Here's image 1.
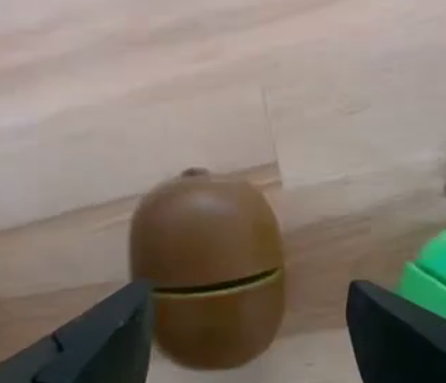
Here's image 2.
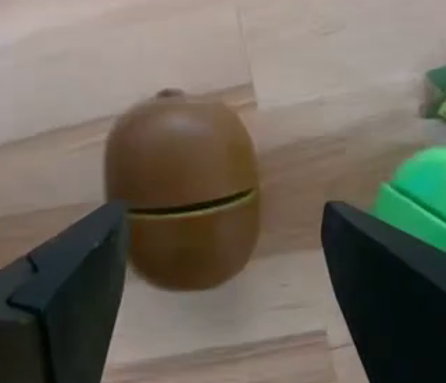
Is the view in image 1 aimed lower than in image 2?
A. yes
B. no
B
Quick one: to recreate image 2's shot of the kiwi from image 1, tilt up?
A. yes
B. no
B
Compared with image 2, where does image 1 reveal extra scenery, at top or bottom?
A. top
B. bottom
A
